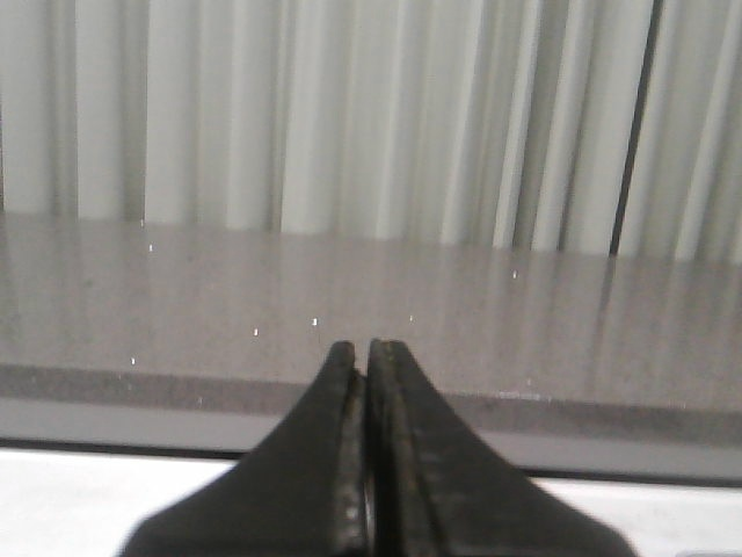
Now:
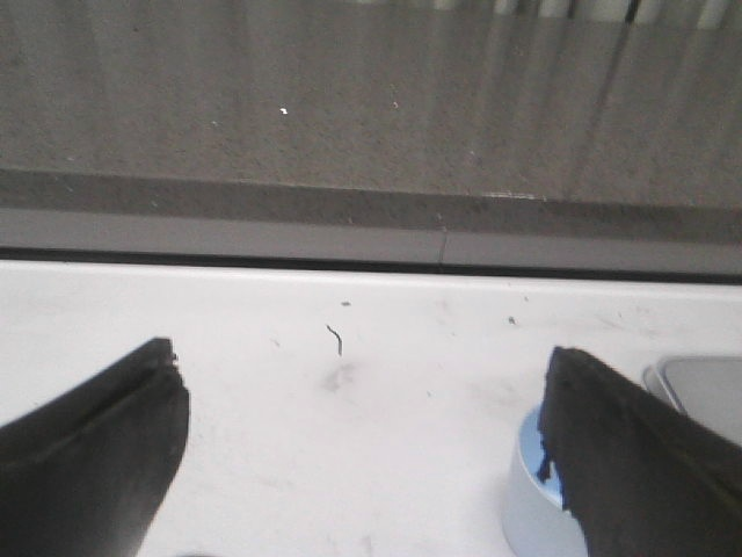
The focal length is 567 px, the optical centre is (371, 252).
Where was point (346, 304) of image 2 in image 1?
hidden
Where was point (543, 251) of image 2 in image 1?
[555, 452]
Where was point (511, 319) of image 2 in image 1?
hidden
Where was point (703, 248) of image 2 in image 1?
[706, 451]
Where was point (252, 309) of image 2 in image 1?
hidden
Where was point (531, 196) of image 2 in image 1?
[537, 396]
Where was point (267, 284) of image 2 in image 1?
hidden
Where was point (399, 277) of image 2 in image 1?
hidden
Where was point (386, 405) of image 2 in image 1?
out of view
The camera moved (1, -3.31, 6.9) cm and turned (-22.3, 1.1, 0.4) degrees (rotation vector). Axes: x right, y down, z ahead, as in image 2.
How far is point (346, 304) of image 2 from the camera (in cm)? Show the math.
In image 1: hidden, so can't triangulate
Estimated depth ≈ 50.6 cm
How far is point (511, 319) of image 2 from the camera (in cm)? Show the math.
In image 1: hidden, so can't triangulate
Estimated depth ≈ 50.5 cm
